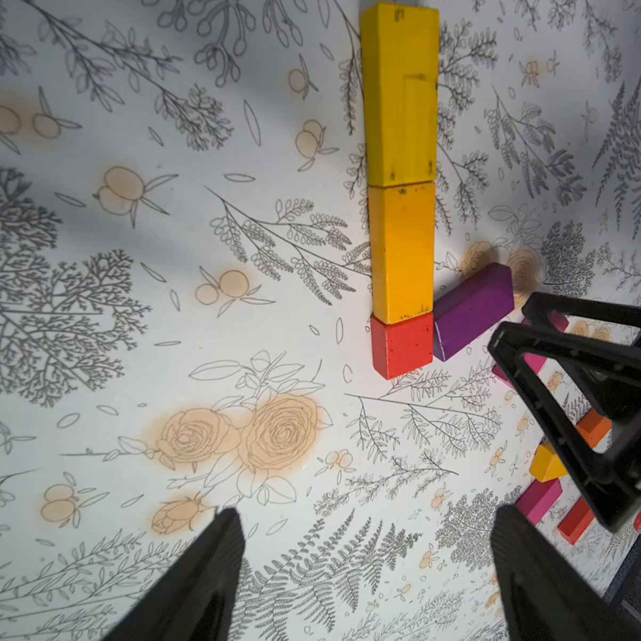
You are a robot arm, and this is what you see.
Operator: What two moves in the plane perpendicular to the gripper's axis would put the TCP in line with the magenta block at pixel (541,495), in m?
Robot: 0.168 metres right and 0.205 metres down
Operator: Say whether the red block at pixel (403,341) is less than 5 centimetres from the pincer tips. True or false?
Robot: false
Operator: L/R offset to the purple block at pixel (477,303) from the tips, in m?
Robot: 0.065 metres right
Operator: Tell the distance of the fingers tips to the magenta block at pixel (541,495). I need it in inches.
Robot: 12.4 inches
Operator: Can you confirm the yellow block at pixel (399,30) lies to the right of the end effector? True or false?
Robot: true
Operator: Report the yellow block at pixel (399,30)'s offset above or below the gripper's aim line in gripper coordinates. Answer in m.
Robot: 0.117 metres up
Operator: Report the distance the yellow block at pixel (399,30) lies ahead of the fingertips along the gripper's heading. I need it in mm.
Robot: 103 millimetres
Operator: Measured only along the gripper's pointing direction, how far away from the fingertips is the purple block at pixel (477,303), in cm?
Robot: 12.4 centimetres
